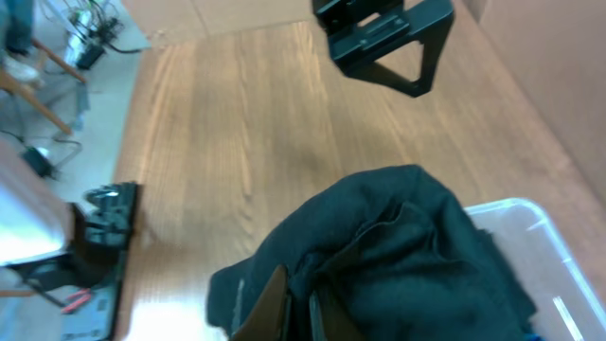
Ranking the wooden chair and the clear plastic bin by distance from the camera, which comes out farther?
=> The wooden chair
